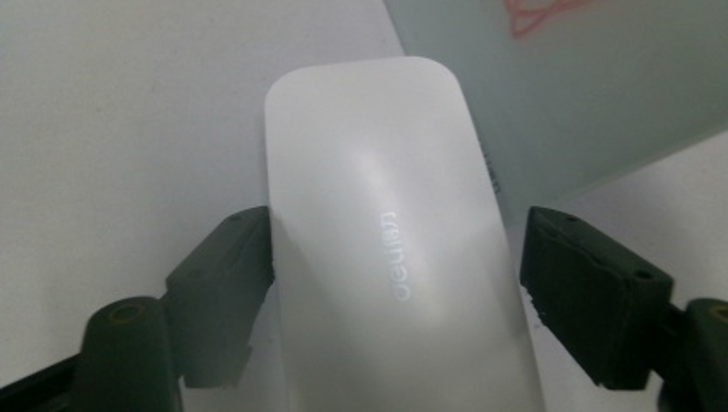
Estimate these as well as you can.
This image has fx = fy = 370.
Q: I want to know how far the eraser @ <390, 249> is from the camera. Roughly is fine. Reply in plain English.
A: The depth of the eraser @ <390, 249> is 0.08 metres.
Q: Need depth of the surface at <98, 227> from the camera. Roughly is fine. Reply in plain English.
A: The distance between the lens and the surface at <98, 227> is 0.13 metres.
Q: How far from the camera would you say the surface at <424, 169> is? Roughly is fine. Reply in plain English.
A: The surface at <424, 169> appears at a camera distance of 0.09 metres.
